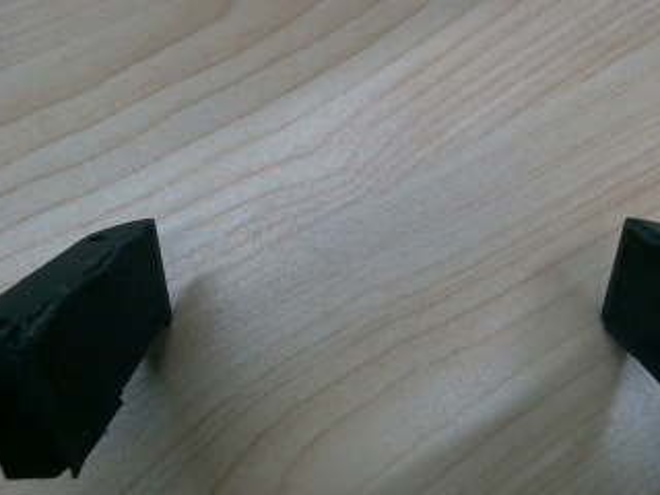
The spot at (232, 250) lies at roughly 105 millimetres from the camera.
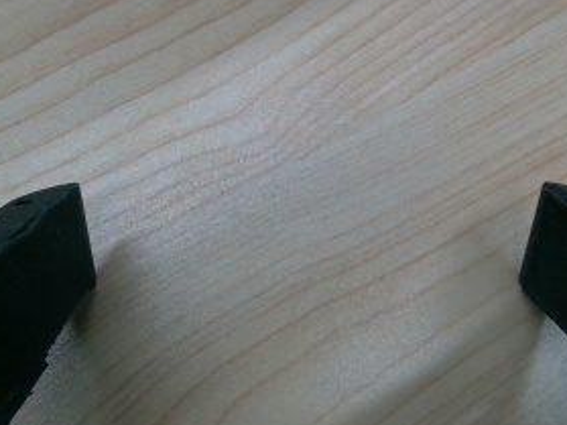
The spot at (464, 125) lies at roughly 114 millimetres from the camera.
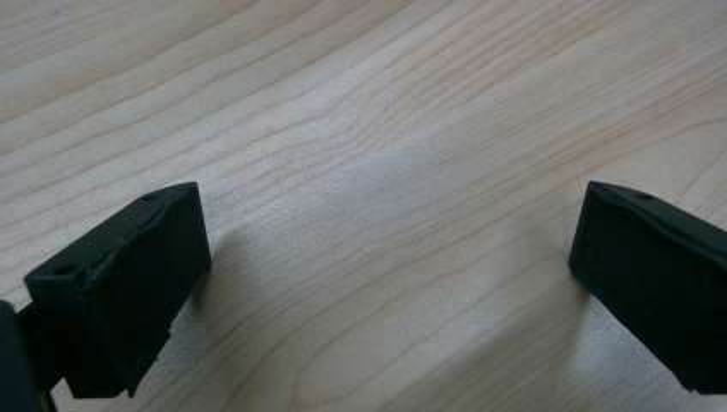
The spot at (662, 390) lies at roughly 87 millimetres from the camera.
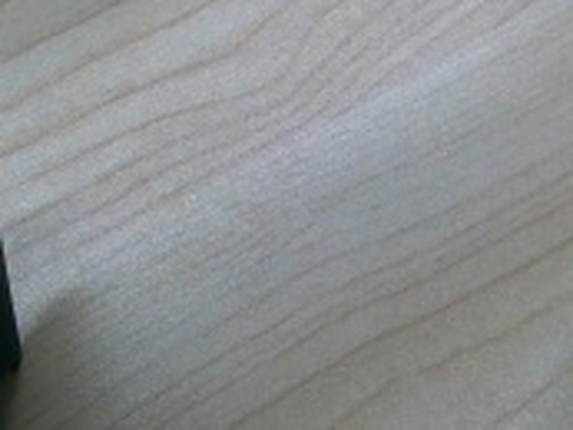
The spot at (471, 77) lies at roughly 115 millimetres from the camera.
